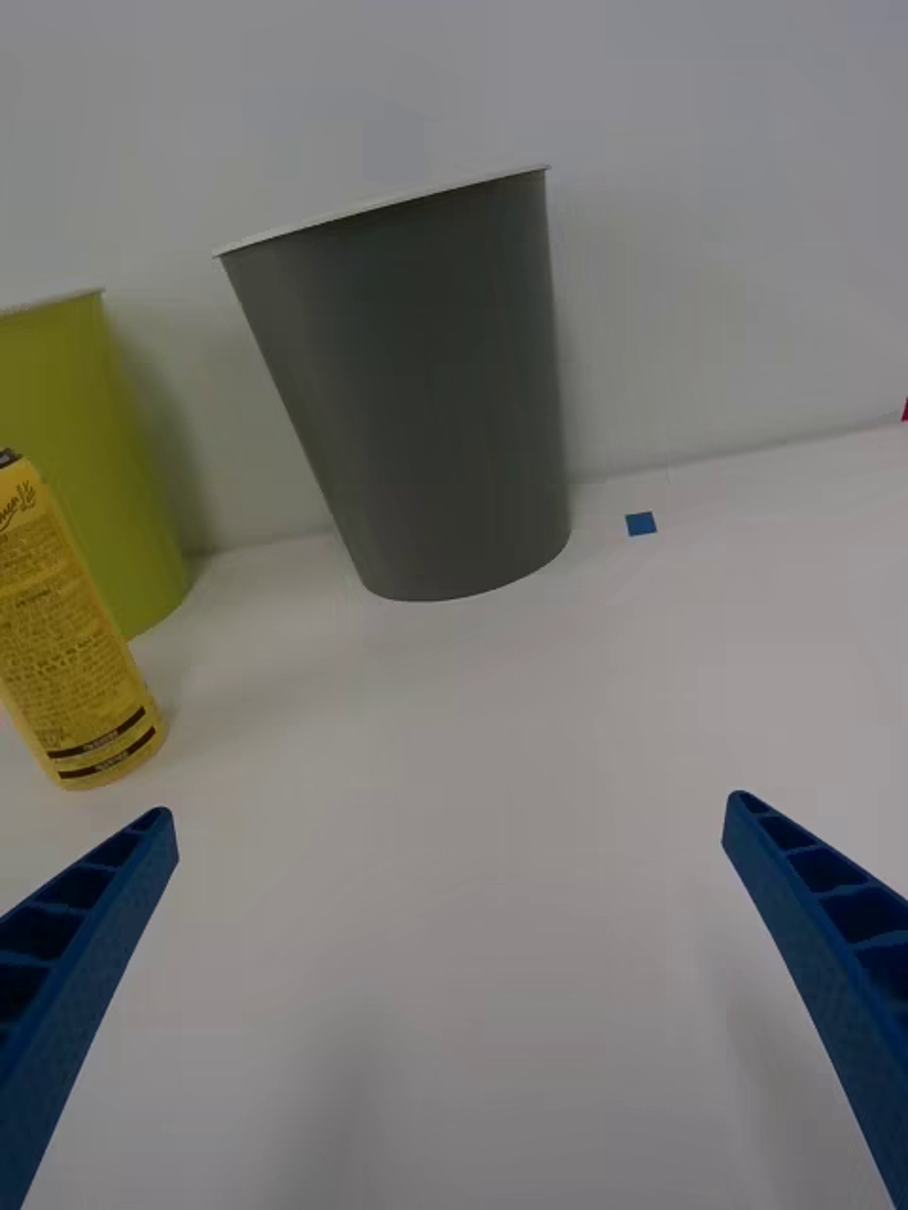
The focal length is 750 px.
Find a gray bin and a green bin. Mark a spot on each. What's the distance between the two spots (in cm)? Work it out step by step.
Gray bin: pixel (428, 407), depth ≈ 42.1 cm
Green bin: pixel (76, 462), depth ≈ 48.4 cm
Offset in the image plane ≈ 23.4 cm
Depth offset = 48.4 - 42.1 = 6.3 cm
Total distance = sqrt(offset in the image plane^2 + depth offset^2) = sqrt(23.4^2 + 6.3^2) = 24.2 cm
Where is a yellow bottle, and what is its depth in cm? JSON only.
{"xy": [69, 643], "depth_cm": 34.9}
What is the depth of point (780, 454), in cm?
58.0
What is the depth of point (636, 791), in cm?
29.6
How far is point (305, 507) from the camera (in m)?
0.649
